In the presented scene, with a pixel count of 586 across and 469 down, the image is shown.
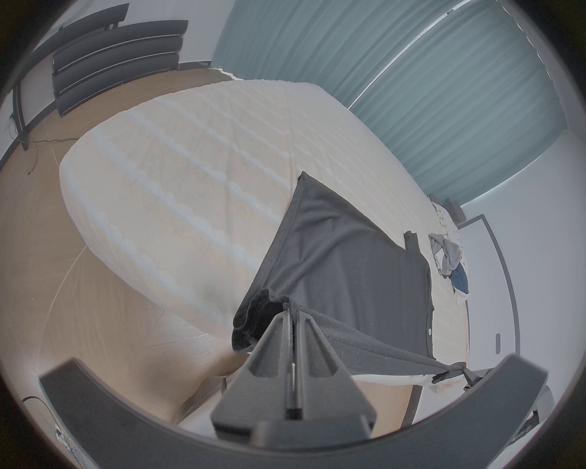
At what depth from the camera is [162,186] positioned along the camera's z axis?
16.5 centimetres

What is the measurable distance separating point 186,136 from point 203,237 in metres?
0.19

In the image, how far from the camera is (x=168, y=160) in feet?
0.59

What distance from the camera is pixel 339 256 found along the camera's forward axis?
267 millimetres

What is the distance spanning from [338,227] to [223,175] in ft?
0.72

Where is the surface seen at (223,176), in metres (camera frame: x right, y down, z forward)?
(-0.103, -0.087, 0.220)

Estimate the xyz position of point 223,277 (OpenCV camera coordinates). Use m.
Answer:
(-0.077, 0.048, 0.168)

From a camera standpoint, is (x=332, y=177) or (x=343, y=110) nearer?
(x=332, y=177)

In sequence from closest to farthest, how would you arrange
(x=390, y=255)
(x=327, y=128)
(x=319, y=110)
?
(x=390, y=255)
(x=327, y=128)
(x=319, y=110)

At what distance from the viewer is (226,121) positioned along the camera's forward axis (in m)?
0.28

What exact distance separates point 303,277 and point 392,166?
968 mm

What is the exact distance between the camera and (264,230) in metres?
0.22

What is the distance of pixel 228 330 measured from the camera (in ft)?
0.50

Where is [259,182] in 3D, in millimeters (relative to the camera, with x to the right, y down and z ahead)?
(-53, -86, 250)

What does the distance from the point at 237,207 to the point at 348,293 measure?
8.58 inches

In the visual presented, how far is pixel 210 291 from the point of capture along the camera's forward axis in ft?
0.52

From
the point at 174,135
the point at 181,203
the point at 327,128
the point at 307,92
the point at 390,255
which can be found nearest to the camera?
the point at 181,203

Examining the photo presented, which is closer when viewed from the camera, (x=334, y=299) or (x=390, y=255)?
(x=334, y=299)

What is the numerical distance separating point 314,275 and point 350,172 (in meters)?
0.36

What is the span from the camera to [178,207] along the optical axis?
16.8 cm

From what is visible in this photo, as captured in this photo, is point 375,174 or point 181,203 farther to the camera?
point 375,174

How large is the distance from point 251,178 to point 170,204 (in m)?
0.13

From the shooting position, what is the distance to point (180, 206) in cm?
17.0
